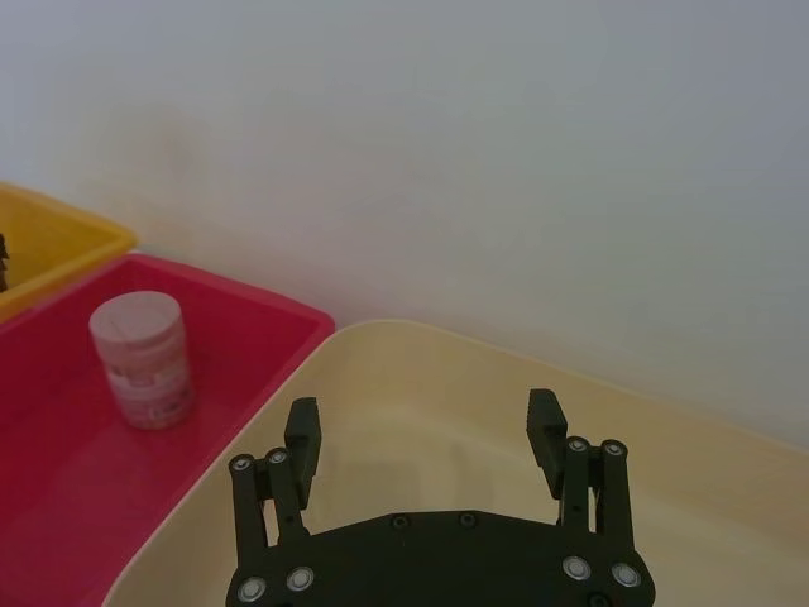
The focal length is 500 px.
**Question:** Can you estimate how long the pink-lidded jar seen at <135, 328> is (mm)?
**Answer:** 89 mm

